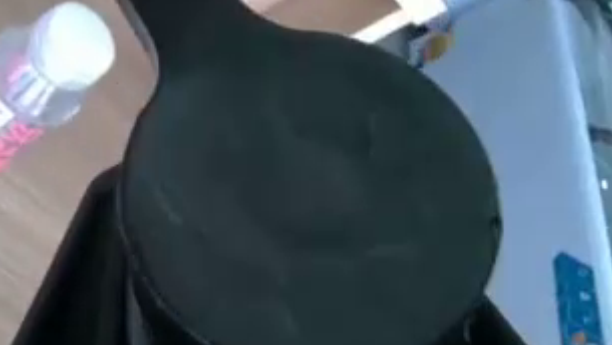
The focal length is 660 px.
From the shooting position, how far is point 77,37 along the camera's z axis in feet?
0.980

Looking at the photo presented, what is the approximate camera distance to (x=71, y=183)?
490 mm

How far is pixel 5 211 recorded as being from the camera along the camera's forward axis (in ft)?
1.431

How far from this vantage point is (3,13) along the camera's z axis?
492 mm

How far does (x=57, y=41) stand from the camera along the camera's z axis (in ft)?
0.972

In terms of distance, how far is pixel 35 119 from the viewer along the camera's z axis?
0.312 metres

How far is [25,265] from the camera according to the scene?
436 millimetres

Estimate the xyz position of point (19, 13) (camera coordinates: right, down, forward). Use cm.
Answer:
(-23.0, -13.0, 50.6)

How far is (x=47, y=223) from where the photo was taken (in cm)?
46.2

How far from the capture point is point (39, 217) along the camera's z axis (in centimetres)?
45.9
